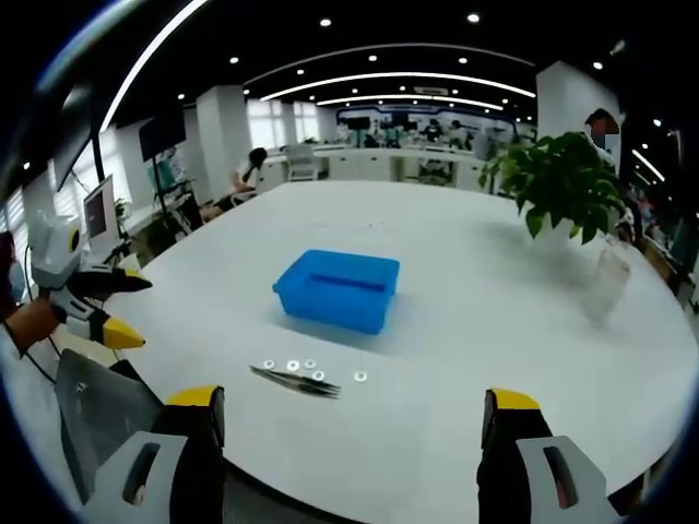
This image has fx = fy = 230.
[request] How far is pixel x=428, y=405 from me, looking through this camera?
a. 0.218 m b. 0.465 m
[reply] a.
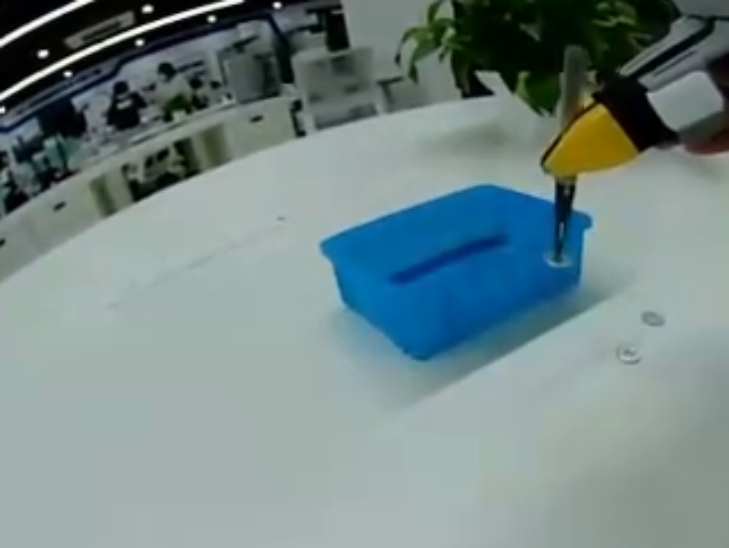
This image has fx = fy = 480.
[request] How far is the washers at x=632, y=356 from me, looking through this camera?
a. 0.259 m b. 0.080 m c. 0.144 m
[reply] a.
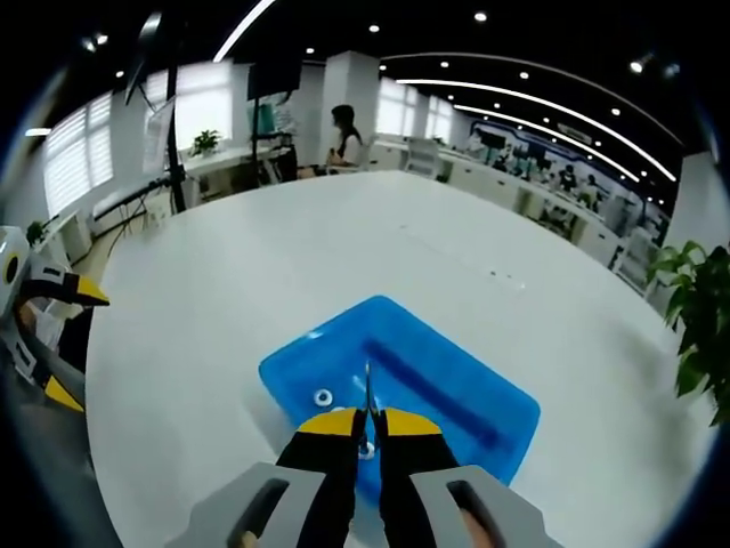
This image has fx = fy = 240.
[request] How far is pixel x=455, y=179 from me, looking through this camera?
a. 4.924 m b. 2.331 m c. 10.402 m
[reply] b.
